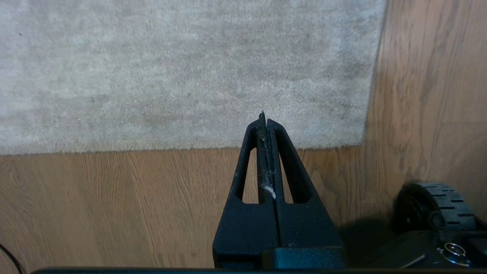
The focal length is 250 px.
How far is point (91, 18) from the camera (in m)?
0.429
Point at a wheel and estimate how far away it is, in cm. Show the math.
Location: (425, 198)
Opposite edges: (394, 208), (467, 205)
Apparent span = sqrt((467 - 394)^2 + (208 - 205)^2) = 73 px
Actual span ≈ 13.5 cm
Distance = focal length * actual span / apparent span = 250 * 13.5 / 73 = 46.2 cm
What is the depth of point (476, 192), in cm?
53.1
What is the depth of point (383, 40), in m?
0.434
